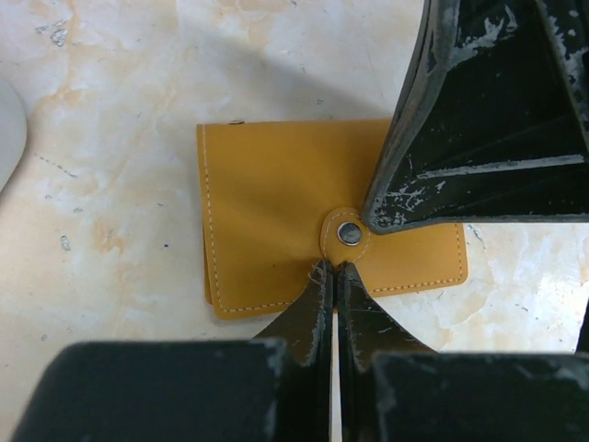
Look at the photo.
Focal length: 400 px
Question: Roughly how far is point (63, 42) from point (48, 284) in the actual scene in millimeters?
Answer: 99

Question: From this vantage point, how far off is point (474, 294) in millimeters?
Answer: 172

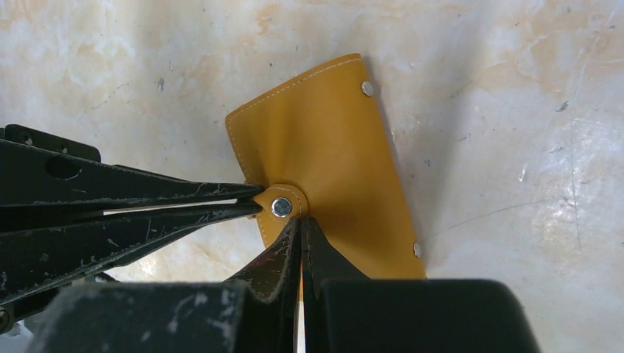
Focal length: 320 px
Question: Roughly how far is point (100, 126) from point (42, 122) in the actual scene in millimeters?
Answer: 82

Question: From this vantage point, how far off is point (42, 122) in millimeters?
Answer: 269

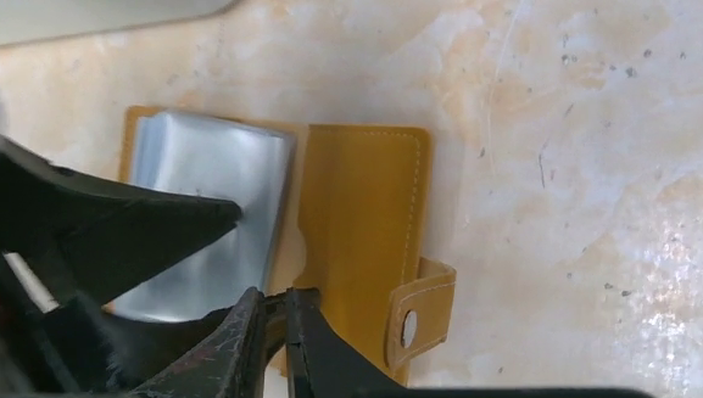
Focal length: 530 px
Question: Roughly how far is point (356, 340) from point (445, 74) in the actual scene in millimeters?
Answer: 106

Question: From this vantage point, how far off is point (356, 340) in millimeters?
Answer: 187

